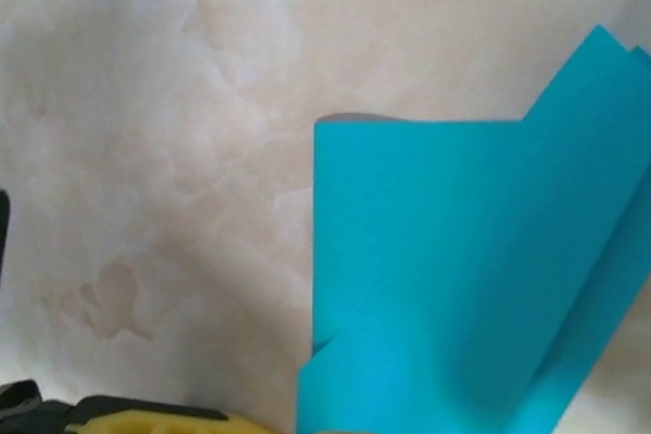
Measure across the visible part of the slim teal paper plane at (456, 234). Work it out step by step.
Actual size: about 7.1 cm
Endpoints: (316, 150), (615, 330)
Size in pixels = sqrt((615 - 316)^2 + (330 - 150)^2) = 349 px
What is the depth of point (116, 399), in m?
0.16
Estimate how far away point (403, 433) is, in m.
0.12
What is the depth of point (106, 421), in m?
0.15
